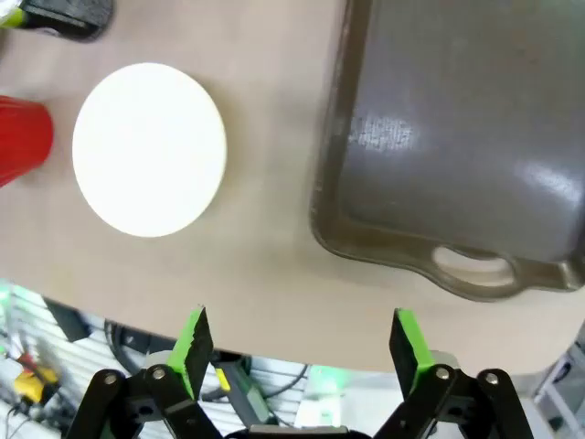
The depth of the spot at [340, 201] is 24 cm.
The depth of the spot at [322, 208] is 23 cm.
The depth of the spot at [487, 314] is 27 cm.
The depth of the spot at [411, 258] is 24 cm.
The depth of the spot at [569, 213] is 24 cm.
